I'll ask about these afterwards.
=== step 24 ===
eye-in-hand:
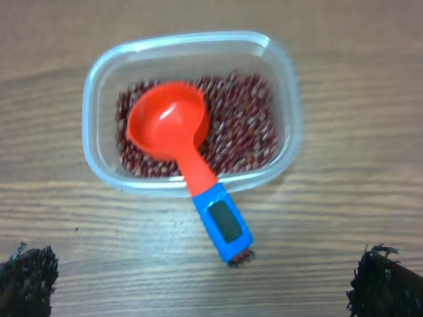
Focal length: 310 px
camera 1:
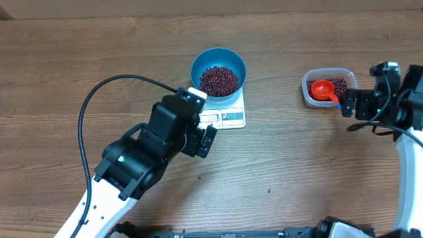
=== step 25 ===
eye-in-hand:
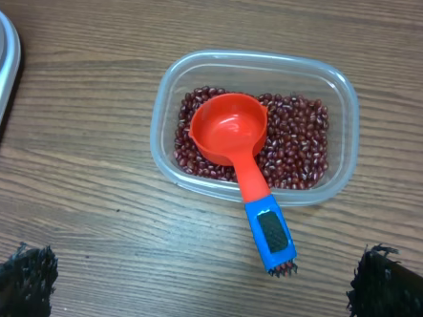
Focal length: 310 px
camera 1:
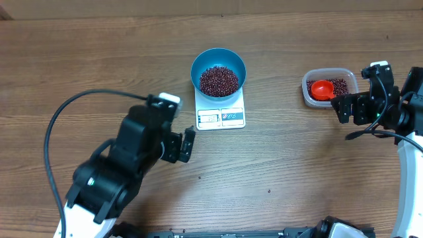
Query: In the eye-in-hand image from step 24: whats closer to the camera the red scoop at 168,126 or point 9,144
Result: red scoop at 168,126
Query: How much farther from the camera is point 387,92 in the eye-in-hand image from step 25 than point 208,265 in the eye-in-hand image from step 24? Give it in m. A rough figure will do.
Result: 0.04
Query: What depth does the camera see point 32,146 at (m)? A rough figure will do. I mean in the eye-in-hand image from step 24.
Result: 0.30
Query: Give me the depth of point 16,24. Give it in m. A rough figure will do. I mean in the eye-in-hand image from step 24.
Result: 0.33
